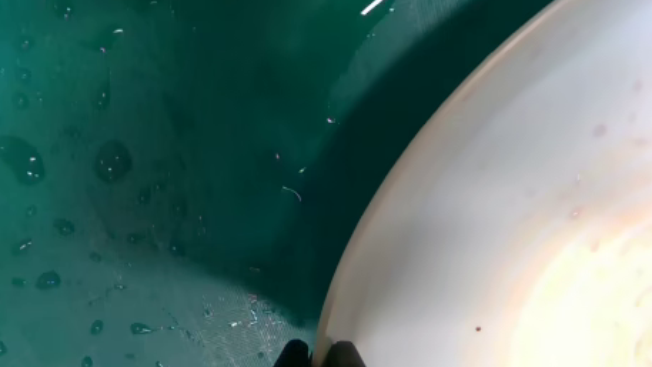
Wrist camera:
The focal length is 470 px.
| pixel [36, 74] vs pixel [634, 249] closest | Pixel [36, 74]. |
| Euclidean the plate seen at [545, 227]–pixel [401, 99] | 4.3 cm. |
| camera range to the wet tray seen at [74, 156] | 8.6 cm. |
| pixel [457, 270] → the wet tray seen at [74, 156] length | 8.0 cm. |
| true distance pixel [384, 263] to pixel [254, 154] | 3.5 cm. |
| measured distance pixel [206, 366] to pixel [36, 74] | 6.9 cm. |
